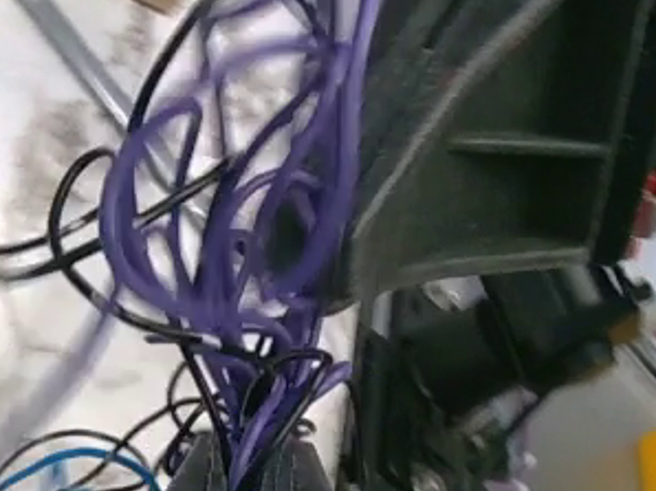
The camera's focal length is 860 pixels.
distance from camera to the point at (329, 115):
14.6 cm.
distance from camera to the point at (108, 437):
33.7 cm.
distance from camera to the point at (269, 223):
14.0 cm.
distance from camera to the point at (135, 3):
53.4 cm.
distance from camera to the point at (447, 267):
16.3 cm.
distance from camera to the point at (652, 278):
46.3 cm.
